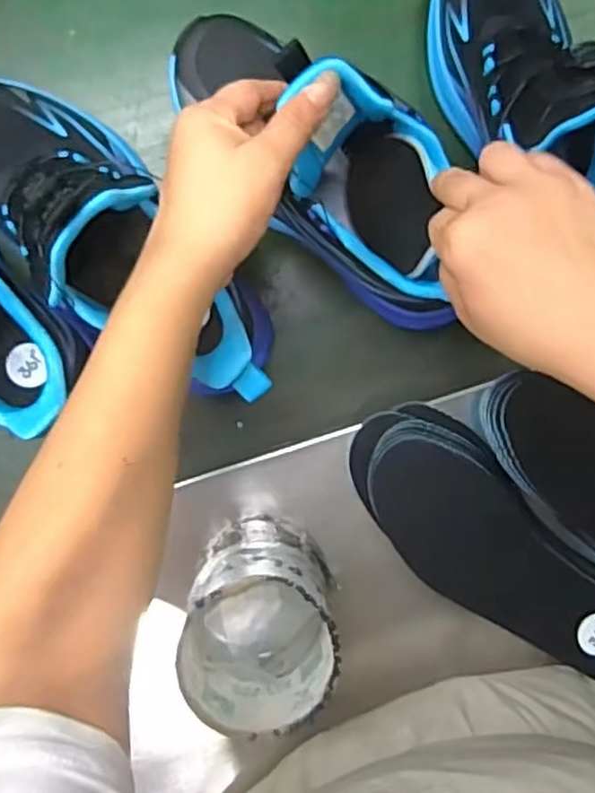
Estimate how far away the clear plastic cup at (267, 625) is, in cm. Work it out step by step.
Edge pixels: (259, 512), (259, 736)
True span ≈ 12.7 cm
Apparent span = 736 − 512 = 224 px
Focal length ≈ 720 px
Depth = focal length × true span / apparent span = 720 × 12.7 / 224 = 40.8 cm
